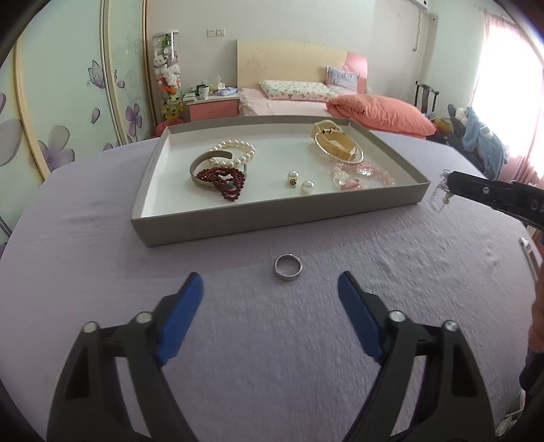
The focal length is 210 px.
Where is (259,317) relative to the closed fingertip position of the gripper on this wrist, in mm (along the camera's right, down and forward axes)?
(-8, 30, 0)

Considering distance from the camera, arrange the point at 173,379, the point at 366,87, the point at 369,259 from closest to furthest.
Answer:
the point at 173,379 < the point at 369,259 < the point at 366,87

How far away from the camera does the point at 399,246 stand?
0.588 feet

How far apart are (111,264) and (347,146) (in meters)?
0.332

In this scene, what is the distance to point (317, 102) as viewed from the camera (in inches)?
61.52

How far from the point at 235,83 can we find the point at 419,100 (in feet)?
7.388

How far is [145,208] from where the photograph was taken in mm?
169

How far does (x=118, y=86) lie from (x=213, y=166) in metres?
1.437

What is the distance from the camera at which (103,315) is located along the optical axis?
0.113 metres

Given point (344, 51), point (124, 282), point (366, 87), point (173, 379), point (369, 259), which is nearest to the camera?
point (173, 379)

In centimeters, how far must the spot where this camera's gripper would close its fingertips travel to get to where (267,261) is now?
3.3

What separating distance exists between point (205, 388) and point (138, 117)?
1914 millimetres

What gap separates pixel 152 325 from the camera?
2.59 inches

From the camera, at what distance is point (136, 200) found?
15.4cm

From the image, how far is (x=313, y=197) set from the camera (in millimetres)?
167

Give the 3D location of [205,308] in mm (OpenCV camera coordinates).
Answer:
(-46, 60, 132)

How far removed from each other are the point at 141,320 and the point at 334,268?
14.1 cm

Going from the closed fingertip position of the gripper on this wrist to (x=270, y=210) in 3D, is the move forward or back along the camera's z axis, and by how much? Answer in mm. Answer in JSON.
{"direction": "forward", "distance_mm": 36}

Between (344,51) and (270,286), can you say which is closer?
(270,286)

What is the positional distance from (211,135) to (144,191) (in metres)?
0.167

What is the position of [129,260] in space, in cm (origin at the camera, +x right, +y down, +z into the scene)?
(-12.5, 3.4, 15.1)

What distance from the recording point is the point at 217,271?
0.154 metres

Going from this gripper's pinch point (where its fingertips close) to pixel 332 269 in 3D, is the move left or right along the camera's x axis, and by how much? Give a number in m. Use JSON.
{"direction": "right", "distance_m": 0.049}

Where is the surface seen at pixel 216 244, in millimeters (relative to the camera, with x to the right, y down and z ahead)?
(-46, 19, 171)

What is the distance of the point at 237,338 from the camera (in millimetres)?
119

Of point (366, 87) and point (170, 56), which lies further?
point (366, 87)
